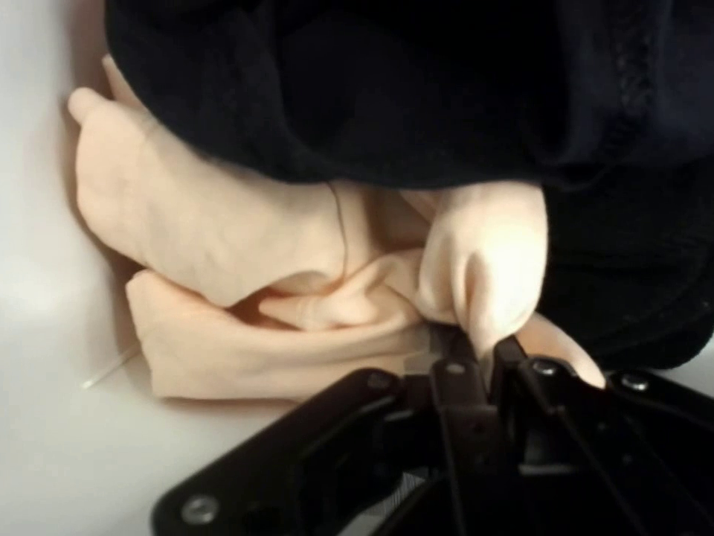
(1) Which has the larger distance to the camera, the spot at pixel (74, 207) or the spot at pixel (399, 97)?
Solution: the spot at pixel (74, 207)
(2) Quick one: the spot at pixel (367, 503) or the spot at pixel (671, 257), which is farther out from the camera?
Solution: the spot at pixel (671, 257)
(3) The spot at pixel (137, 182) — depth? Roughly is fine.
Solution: approx. 16 cm
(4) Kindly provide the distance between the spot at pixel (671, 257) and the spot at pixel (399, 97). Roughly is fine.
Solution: approx. 9 cm
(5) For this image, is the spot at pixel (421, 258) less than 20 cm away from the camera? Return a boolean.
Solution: true
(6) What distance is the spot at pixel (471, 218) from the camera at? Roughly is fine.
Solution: approx. 13 cm
